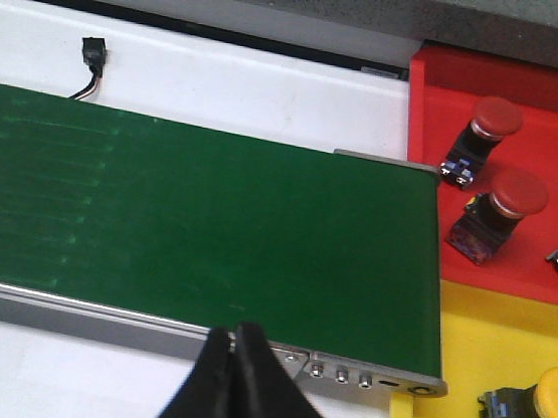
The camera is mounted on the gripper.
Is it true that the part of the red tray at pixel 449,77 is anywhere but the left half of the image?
yes
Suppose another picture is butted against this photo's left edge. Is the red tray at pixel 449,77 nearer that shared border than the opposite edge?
no
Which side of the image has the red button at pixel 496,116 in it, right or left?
right
